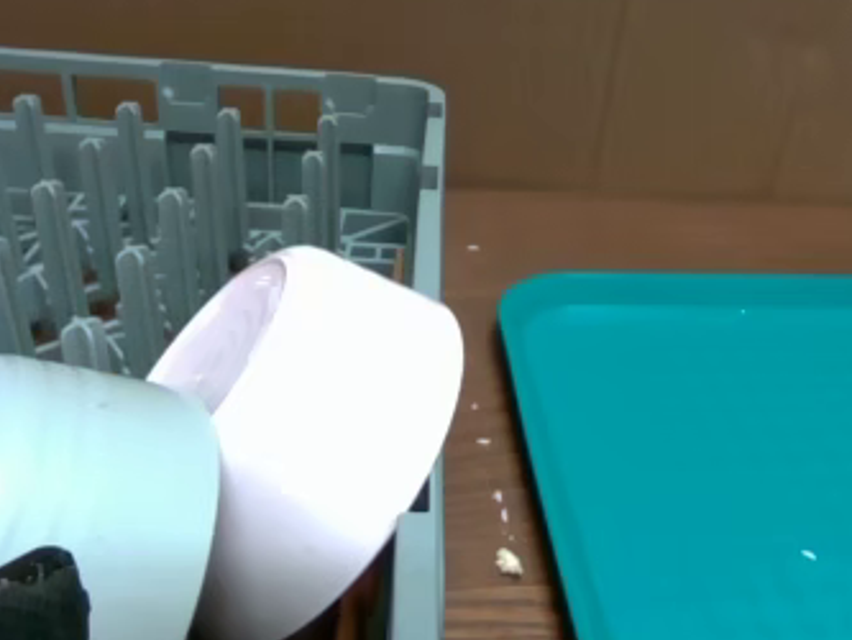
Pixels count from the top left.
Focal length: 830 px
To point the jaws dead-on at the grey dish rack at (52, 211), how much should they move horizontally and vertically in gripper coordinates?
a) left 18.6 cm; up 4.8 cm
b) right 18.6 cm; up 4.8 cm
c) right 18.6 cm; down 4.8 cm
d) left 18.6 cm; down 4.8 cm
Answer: d
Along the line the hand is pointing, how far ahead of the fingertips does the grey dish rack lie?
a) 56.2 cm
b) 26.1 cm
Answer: b
